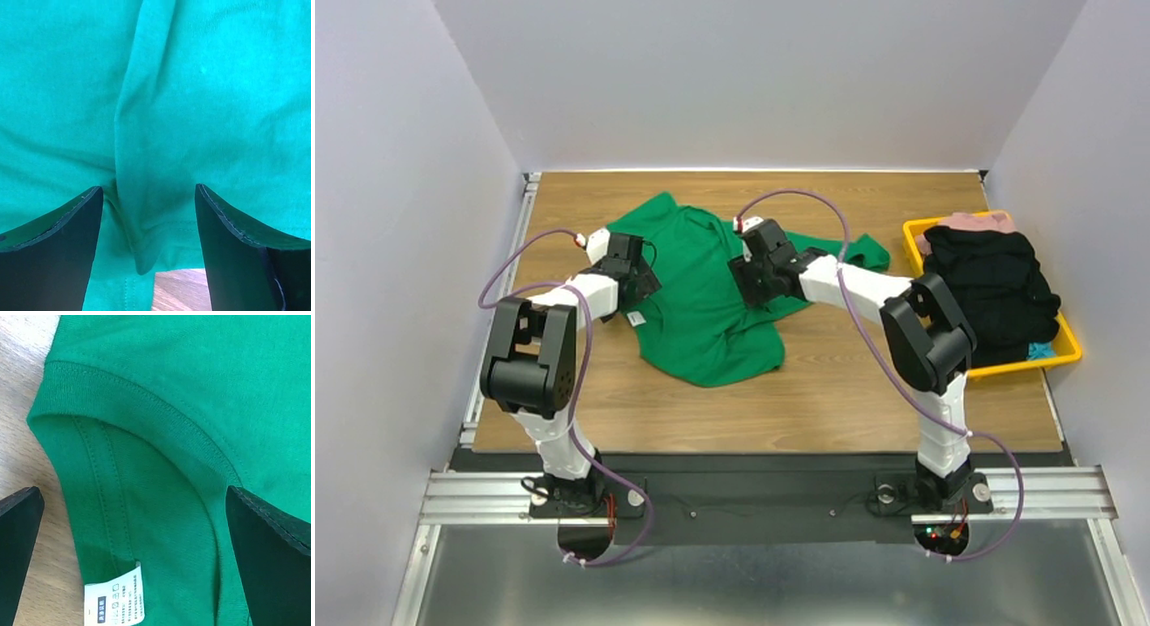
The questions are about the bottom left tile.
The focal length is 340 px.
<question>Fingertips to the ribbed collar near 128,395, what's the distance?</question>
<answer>43 mm</answer>
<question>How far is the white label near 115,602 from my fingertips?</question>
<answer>55 mm</answer>
